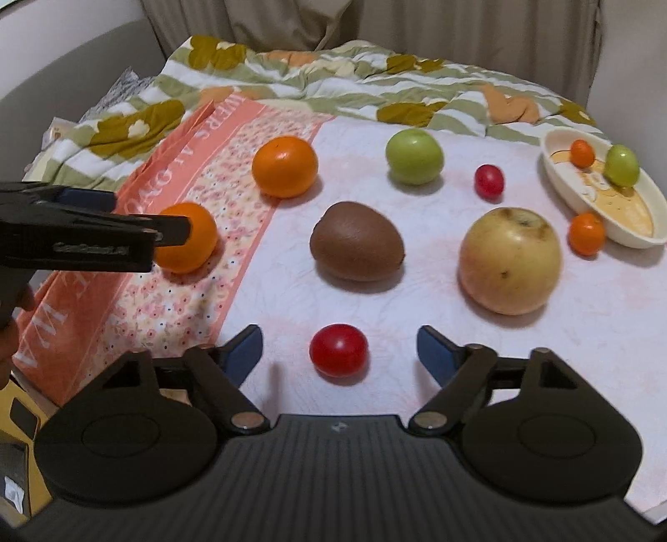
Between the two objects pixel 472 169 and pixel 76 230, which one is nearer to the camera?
pixel 76 230

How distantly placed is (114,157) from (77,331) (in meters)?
0.76

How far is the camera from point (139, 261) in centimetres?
12.9

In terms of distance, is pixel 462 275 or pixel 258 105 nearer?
pixel 462 275

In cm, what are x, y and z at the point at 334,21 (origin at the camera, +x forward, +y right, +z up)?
(101.0, -1.0, 96.4)

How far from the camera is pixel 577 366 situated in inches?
6.23

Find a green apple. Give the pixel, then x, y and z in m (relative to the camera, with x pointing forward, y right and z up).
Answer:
(414, 155), at (0.249, 0.065, 0.085)

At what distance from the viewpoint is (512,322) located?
187mm

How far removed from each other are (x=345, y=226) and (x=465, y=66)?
1208 mm

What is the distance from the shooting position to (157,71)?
1200 millimetres

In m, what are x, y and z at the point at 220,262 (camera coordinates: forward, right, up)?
(0.236, -0.093, -0.005)

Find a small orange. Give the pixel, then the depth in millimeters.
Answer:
[587,234], 203 millimeters

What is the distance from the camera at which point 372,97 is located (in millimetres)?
771

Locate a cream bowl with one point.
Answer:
[561, 184]

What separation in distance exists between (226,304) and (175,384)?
0.436ft

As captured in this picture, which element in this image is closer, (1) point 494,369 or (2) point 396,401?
(1) point 494,369

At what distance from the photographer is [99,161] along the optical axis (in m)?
0.67

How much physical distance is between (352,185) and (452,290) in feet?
0.44

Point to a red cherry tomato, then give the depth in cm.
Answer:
(339, 349), 16.2 cm

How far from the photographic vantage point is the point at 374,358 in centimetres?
18.2

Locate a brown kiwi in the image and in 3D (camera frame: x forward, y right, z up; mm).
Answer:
[357,241], at (195, 13, 10)

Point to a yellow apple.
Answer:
(510, 261)

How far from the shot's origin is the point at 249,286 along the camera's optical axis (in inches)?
8.69
